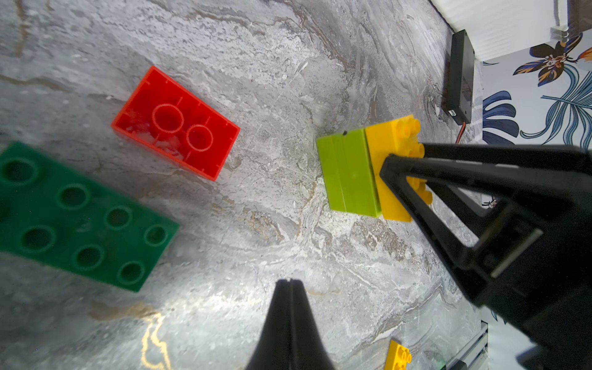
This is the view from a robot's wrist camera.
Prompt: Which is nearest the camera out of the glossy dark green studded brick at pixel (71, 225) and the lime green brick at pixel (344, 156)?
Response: the glossy dark green studded brick

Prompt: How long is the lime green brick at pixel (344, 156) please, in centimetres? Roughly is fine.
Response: 6 centimetres

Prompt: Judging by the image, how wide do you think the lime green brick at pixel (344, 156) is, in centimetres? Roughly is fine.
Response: 4 centimetres

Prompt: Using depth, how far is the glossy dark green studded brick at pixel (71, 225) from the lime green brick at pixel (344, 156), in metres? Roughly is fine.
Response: 0.16 metres

